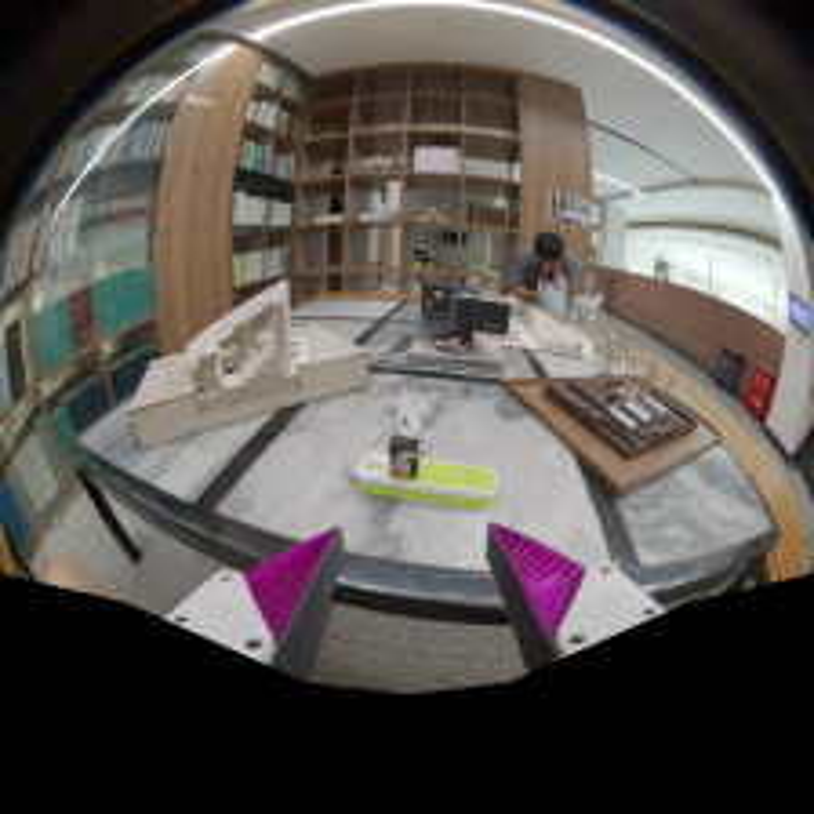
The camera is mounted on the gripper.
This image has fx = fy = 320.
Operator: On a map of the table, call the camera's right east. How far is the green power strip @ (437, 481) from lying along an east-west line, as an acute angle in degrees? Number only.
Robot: 9
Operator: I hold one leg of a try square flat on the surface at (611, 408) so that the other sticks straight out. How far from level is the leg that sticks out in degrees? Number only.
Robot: 84
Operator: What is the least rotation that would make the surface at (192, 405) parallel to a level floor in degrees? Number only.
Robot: 86
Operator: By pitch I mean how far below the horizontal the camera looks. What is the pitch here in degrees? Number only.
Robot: 28
